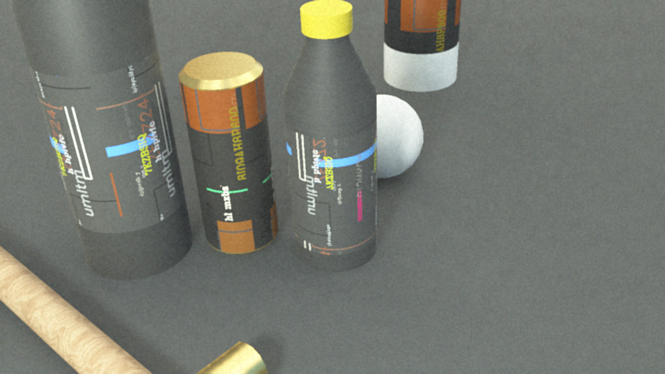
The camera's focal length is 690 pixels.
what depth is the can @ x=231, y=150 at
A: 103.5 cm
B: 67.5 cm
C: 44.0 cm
C
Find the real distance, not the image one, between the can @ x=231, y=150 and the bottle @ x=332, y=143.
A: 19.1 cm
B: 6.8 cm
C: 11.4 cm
B
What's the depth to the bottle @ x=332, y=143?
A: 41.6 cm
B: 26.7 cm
A
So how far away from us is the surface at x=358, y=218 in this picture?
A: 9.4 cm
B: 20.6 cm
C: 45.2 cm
C
